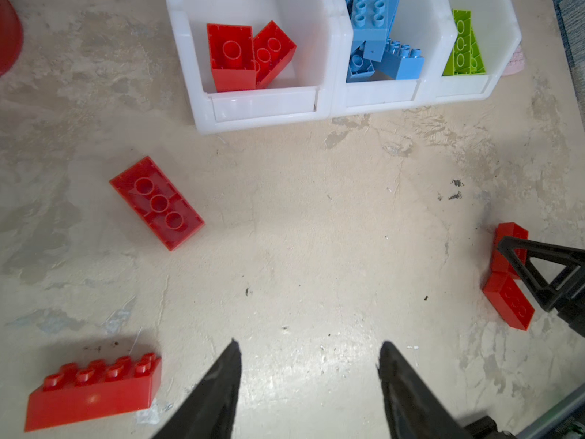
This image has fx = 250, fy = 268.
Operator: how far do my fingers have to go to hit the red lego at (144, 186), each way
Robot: Left: 12 cm, up: 2 cm and forward: 12 cm
